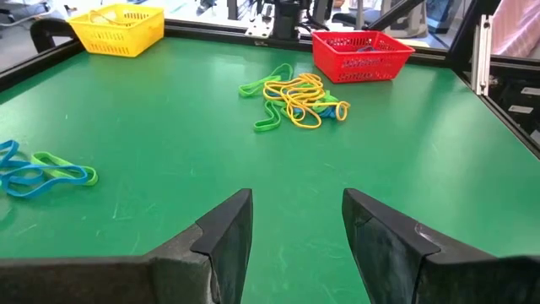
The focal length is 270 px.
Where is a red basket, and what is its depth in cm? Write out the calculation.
Location: (349, 66)
Endpoints: (314, 57), (408, 57)
Size in pixels = 408 - 314 = 94 px
Physical size ≈ 15.9 cm
Distance from the camera = focal length × physical size / size in pixels = 270 × 15.9 / 94 = 45.7 cm
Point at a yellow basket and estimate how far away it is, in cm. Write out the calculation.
Location: (119, 29)
Endpoints: (74, 30), (163, 30)
Size in pixels = 163 - 74 = 89 px
Physical size ≈ 15.5 cm
Distance from the camera = focal length × physical size / size in pixels = 270 × 15.5 / 89 = 47.0 cm
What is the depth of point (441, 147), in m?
0.344
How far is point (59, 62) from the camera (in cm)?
45.4
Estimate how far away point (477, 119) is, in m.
0.407
